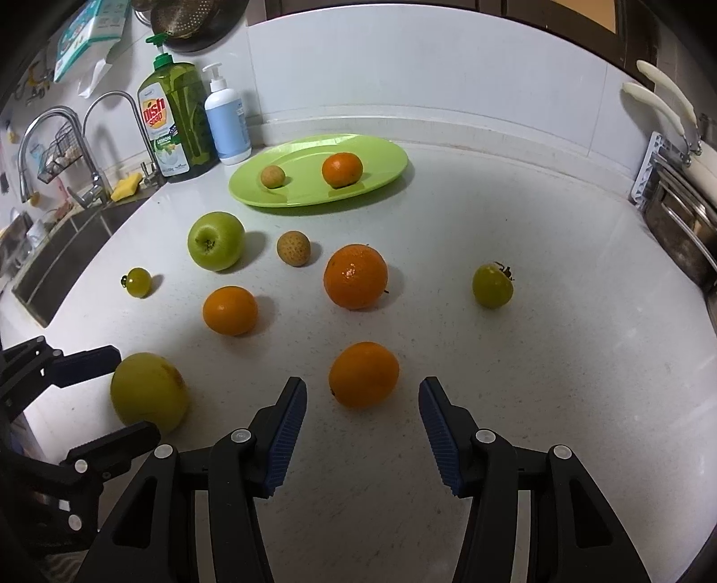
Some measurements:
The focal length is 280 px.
Counting pixel rows from the top of the image, which of the small dull brownish-yellow fruit near 292,245 or the orange near 364,373 has the lower row index?
the small dull brownish-yellow fruit

After turning the printed photo 180 degrees, which side of the orange near 364,373 is the green apple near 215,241 on, left or right?
right

Which side of the photo, top or bottom, should a crop start from so that the green apple disappears before the orange near 364,373?
top

When painting this scene from back to front, would the green apple be painted before the orange near 364,373?
yes

Stretching a string straight from the camera to each, which of the green apple or the orange near 364,373 needs more string?
the green apple

Which side of the image centre is crowded by the green apple, right or left?
left

